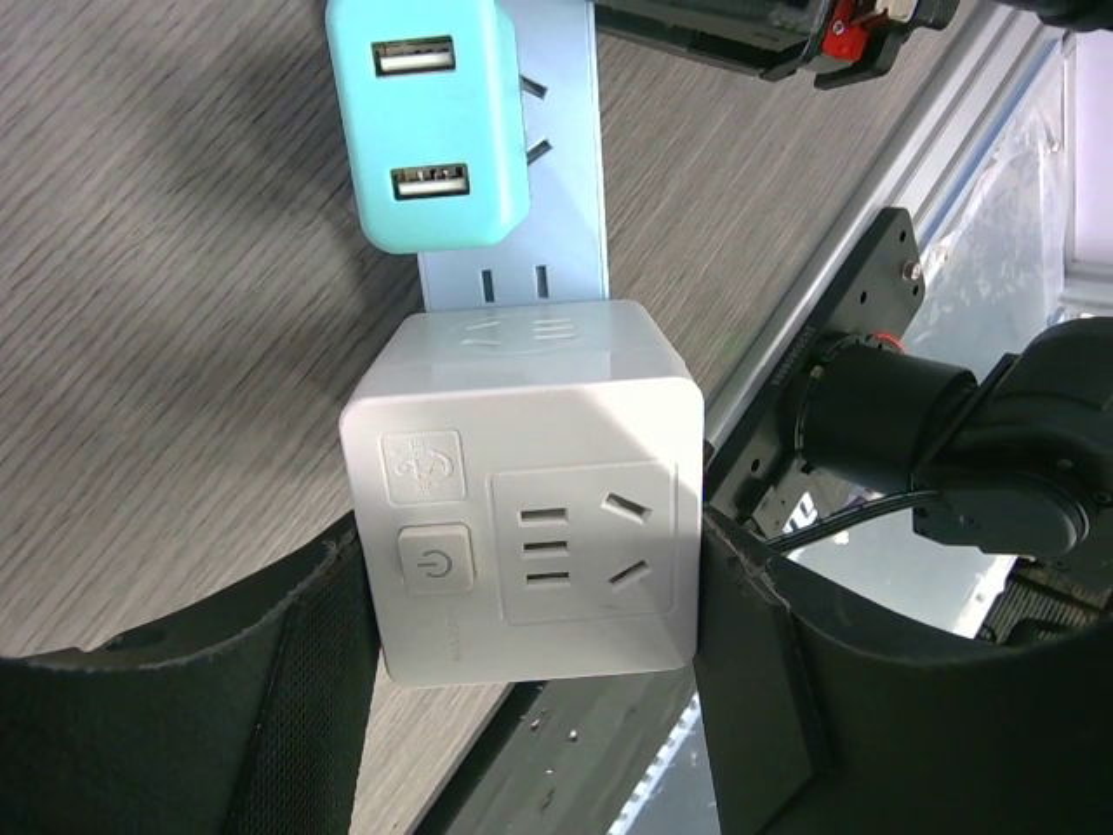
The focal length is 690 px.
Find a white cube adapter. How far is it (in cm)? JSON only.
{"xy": [524, 442], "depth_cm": 10.9}
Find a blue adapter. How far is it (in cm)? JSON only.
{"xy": [423, 68], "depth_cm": 10.4}
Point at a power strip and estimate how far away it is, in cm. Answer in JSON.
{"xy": [550, 260], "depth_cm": 15.6}
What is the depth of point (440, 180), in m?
0.111
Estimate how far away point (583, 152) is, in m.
0.148
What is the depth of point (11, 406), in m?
0.135
